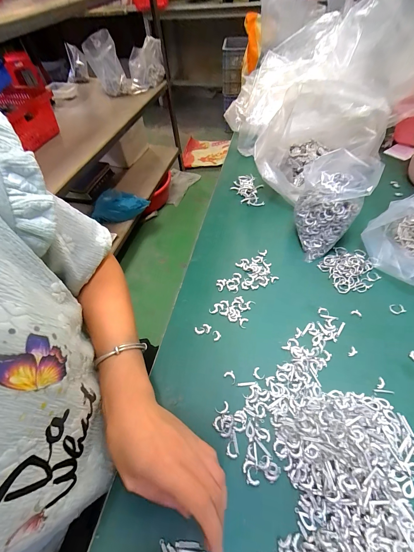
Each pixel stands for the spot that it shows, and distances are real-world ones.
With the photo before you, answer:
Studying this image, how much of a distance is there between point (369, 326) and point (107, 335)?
340 millimetres

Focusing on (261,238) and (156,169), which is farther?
(156,169)

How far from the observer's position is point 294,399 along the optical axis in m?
0.279

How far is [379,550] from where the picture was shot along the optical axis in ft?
0.659

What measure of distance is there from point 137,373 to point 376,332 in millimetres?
309

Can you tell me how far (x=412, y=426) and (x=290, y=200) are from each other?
1.250 ft

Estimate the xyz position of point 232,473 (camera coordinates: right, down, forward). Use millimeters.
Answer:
(25, 198, 243)

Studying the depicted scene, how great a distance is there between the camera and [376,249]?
0.390m

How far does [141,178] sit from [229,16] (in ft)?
3.745

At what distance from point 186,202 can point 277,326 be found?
1451 millimetres

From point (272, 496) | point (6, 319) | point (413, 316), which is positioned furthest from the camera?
point (413, 316)

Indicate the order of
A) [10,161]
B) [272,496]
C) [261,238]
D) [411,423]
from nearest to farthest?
[10,161], [272,496], [411,423], [261,238]

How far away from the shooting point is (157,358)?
0.314 metres

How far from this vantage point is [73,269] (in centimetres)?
27.4

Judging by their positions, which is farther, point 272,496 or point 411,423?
point 411,423

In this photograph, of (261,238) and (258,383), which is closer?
(258,383)

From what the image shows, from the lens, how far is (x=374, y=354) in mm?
306

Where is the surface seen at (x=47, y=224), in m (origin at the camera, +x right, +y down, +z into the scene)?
(-0.142, -0.046, 0.216)

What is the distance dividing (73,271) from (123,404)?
15.3 cm

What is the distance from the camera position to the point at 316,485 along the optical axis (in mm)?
232

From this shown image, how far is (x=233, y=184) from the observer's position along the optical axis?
1.716 ft

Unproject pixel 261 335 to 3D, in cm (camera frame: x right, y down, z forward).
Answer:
(7.3, 8.1, 32.9)

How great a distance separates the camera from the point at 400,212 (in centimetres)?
35.3
